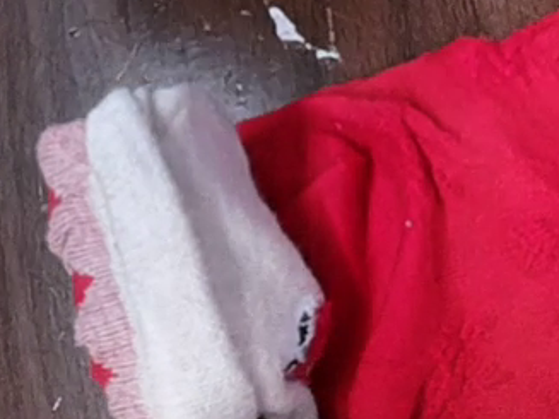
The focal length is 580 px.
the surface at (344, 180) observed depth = 9.4 cm
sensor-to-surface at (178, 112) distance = 8.0 cm
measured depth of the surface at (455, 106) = 9.4 cm
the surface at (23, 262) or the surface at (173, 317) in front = The surface at (173, 317)
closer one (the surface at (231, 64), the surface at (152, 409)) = The surface at (152, 409)
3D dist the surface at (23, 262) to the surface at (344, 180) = 7.8 cm
